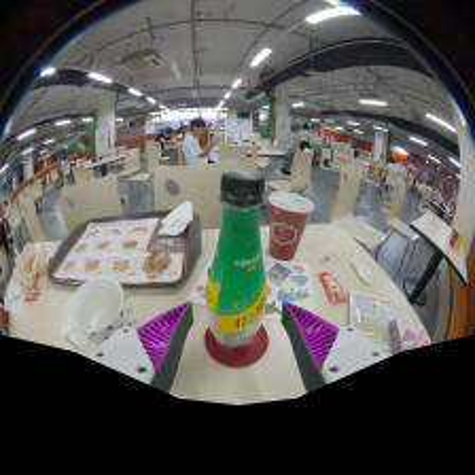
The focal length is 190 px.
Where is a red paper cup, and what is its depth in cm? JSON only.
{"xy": [289, 223], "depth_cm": 33.0}
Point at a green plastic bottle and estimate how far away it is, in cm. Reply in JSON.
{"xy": [236, 251], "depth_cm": 12.0}
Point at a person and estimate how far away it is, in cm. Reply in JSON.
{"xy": [198, 145], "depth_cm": 209.5}
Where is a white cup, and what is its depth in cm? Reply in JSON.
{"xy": [96, 310], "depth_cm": 19.5}
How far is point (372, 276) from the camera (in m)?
0.334
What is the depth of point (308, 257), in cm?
39.7
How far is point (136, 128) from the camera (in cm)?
547.4
